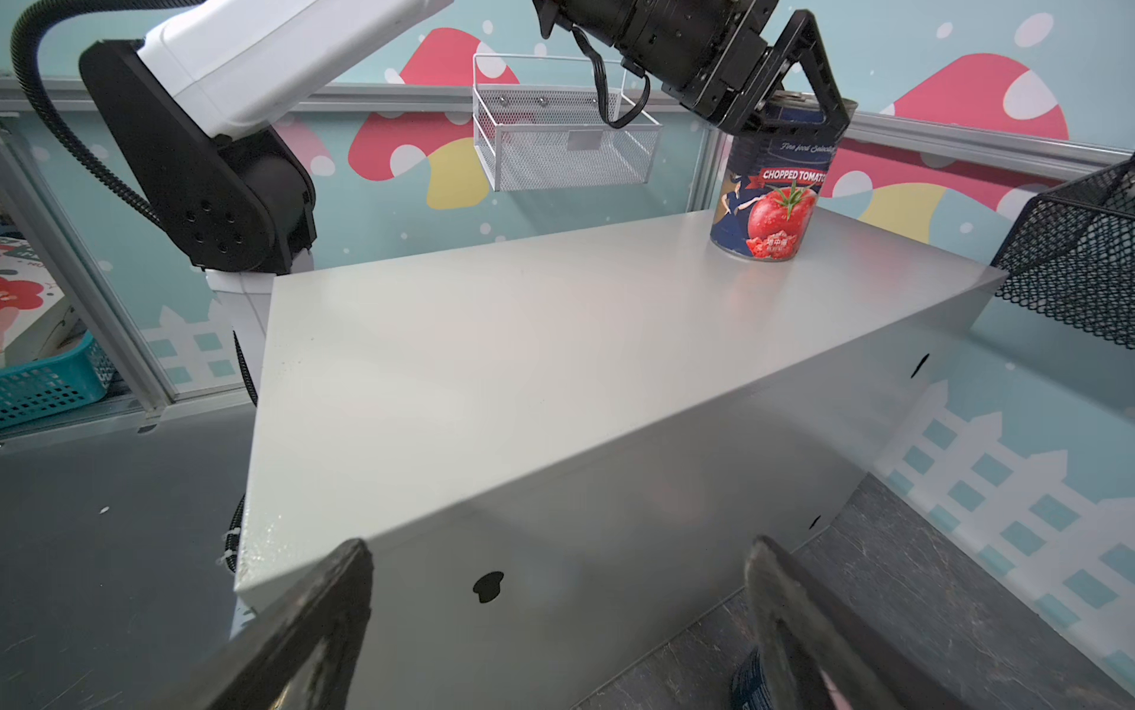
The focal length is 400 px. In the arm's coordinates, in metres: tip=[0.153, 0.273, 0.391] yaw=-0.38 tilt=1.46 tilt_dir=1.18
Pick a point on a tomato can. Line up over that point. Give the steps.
Tomato can: at (778, 166)
Going straight down, the gripper lands at: (546, 636)
Error right in the image ≈ 0.163 m
Error up in the image ≈ 0.253 m
Image right, in the arm's axes = (cos(yaw), sin(yaw)) = (cos(-0.38), sin(-0.38)) = (0.929, -0.371)
Image up, in the arm's axes = (-sin(yaw), cos(yaw)) = (0.371, 0.929)
Move = error right × image right + error up × image up = 0.163 × (0.929, -0.371) + 0.253 × (0.371, 0.929) = (0.245, 0.175) m
Target = tip + move = (0.153, 0.273) + (0.245, 0.175) = (0.398, 0.448) m
Length of the move = √(0.245² + 0.175²) = 0.301 m
Lined up before moving (within 0.02 m)? 0.301 ≥ 0.02, so no
